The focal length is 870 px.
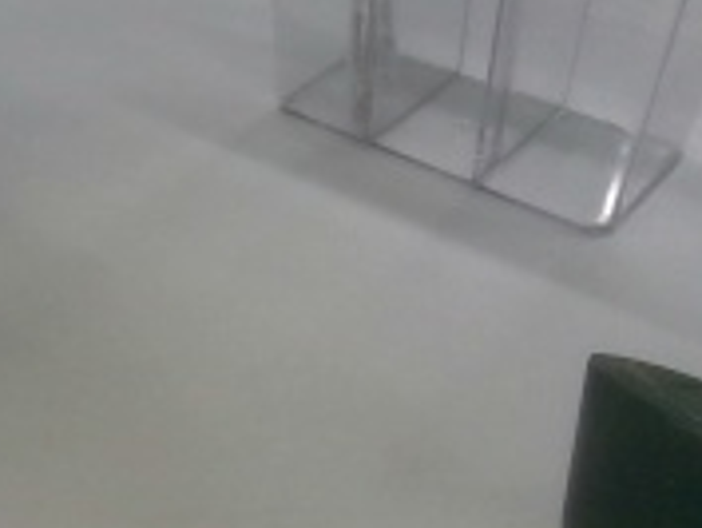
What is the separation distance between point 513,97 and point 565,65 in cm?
1.9

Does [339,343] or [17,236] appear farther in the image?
[17,236]

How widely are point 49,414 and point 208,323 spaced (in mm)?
52

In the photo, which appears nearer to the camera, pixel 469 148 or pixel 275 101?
pixel 469 148

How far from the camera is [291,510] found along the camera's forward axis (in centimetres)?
19.6

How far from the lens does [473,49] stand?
0.856 ft

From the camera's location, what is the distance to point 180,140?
311 mm

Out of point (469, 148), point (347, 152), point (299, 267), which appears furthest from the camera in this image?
point (347, 152)

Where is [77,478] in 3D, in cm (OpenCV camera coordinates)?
(-6.6, 5.2, 19.9)

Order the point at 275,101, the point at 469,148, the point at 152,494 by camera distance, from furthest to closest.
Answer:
the point at 275,101 → the point at 469,148 → the point at 152,494

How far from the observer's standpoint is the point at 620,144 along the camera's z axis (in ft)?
0.826

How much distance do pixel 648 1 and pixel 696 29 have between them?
2.3 centimetres

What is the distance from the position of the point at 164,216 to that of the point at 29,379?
0.077m

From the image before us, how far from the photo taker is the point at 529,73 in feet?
0.837

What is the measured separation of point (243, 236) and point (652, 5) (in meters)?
0.123

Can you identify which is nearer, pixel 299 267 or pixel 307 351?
pixel 307 351

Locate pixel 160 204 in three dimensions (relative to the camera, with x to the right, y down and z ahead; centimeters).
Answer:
(-6.3, -2.0, 28.2)

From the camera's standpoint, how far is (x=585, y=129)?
255 mm

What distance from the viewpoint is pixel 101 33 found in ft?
1.229

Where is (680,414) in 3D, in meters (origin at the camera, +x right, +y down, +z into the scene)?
(0.030, 0.014, 0.087)

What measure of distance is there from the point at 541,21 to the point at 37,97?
7.65 inches

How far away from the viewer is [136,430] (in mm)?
211

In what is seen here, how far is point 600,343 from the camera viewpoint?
0.790 feet
